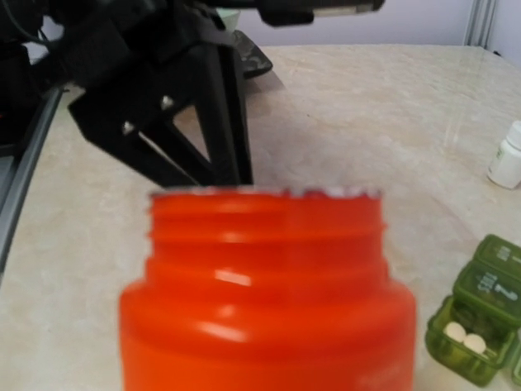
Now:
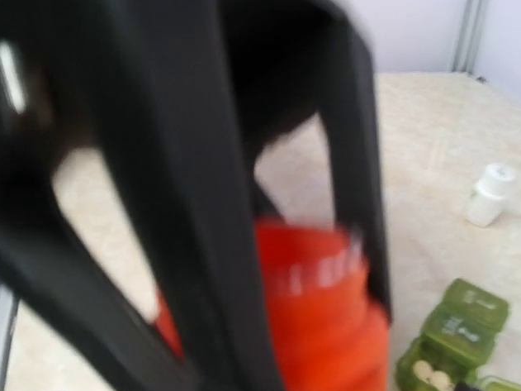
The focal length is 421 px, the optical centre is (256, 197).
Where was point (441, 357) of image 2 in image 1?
[476, 318]
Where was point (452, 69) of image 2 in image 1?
[466, 44]
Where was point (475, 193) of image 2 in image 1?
[501, 152]
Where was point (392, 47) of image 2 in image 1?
[406, 19]
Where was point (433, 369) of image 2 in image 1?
[467, 333]
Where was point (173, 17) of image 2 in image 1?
out of view
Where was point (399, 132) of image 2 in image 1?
[416, 98]
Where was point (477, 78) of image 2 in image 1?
[493, 52]
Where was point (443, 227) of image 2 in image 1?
[468, 188]
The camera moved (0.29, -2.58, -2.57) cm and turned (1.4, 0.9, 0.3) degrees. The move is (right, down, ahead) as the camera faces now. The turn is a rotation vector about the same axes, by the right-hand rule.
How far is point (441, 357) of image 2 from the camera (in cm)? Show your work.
In image 1: (476, 318)
Lens distortion: too large to triangulate
Estimated depth ≈ 21.8 cm
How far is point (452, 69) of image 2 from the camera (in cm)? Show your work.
In image 1: (466, 44)
Lens distortion: too large to triangulate
Estimated depth ≈ 80.8 cm
